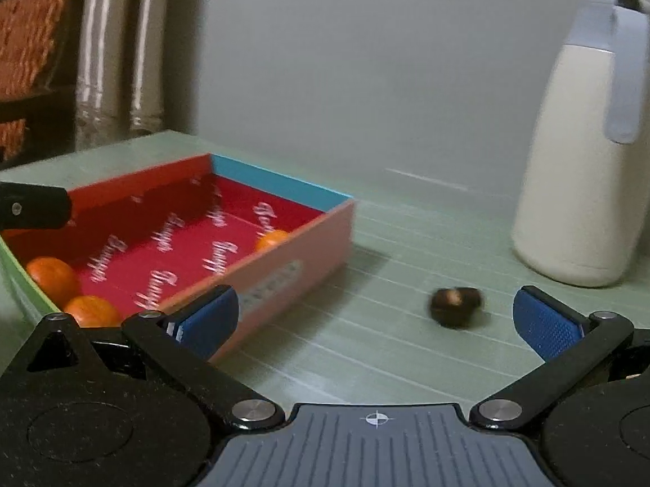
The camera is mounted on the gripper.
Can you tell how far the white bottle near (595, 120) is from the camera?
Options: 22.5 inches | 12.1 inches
12.1 inches
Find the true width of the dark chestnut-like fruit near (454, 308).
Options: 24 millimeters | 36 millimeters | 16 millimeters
36 millimeters
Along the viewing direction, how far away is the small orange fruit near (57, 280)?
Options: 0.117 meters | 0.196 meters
0.196 meters
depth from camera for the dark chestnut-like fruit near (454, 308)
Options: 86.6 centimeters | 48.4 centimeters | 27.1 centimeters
27.1 centimeters
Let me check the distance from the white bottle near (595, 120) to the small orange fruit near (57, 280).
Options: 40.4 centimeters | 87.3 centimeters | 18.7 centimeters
40.4 centimeters
